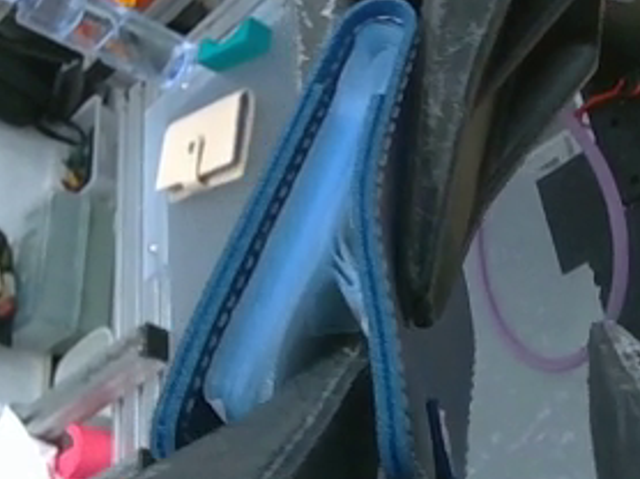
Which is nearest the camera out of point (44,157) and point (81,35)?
point (81,35)
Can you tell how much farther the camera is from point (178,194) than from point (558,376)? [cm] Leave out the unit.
35.9
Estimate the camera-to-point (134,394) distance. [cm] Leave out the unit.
81.1
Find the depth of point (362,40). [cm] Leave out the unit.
14.1
